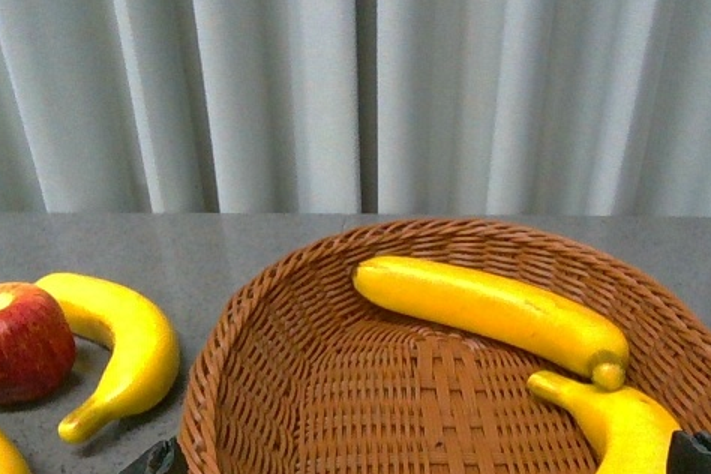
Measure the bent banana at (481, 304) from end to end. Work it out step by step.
Real size: about 17.6 cm
Opposite edges: (363, 261), (628, 358)
Apparent size = sqrt((628 - 363)^2 + (358 - 261)^2) = 282 px
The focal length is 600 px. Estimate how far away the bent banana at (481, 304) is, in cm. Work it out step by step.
Distance from the camera = focal length * real size / apparent size = 600 * 17.6 / 282 = 37.4 cm
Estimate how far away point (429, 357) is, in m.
0.38
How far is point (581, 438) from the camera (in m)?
0.31
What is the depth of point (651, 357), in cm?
32.8
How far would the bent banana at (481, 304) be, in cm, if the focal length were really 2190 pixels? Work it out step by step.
Distance from the camera = focal length * real size / apparent size = 2190 * 17.6 / 282 = 136.7 cm
